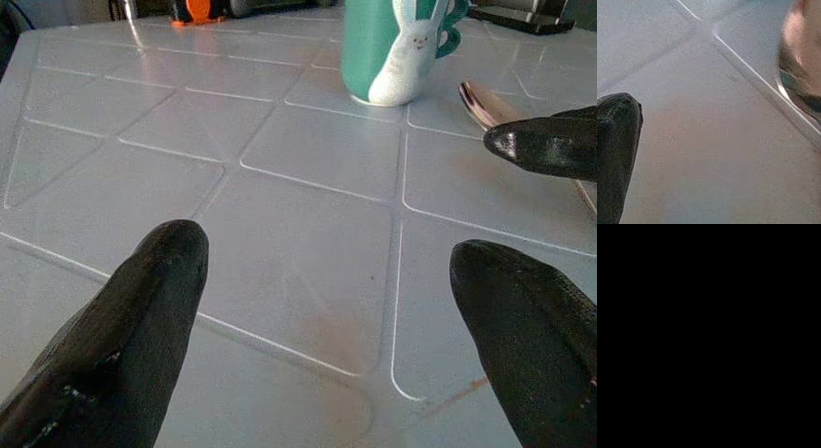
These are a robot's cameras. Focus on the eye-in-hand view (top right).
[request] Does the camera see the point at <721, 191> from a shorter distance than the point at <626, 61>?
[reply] yes
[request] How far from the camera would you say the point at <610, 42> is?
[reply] around 17.8 centimetres
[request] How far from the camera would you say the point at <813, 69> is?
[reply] around 12.9 centimetres
